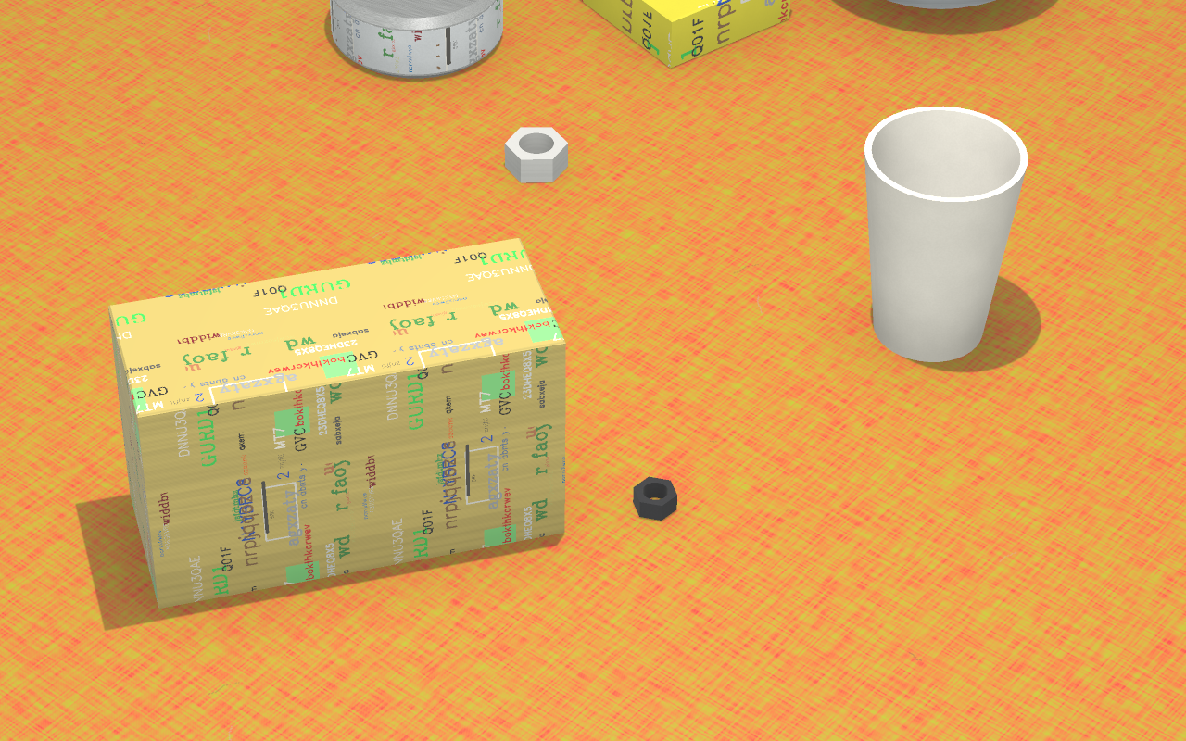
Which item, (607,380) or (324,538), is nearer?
(324,538)

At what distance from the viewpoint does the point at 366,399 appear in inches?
46.40

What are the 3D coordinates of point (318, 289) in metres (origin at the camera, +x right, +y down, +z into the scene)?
(-0.108, -0.032, 1.212)

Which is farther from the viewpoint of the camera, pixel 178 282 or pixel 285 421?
pixel 178 282

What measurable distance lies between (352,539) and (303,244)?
219 millimetres

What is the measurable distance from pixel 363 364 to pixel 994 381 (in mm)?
303

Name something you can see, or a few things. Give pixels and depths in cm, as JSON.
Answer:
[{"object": "box", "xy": [341, 420], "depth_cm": 118.1}, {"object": "nut", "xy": [656, 491], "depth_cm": 126.8}]

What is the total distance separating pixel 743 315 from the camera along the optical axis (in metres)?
1.363

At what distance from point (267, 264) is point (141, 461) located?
231 mm

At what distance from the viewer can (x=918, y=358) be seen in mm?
1339

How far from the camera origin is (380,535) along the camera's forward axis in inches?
48.24

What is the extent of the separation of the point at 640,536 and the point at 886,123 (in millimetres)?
211

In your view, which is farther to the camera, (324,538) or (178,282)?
(178,282)

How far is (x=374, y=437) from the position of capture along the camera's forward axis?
119.2cm

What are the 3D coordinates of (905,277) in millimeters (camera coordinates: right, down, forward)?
(133, -40, 1308)

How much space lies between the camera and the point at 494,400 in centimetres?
119.7

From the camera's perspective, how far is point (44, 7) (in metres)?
1.545

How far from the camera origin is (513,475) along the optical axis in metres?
1.225
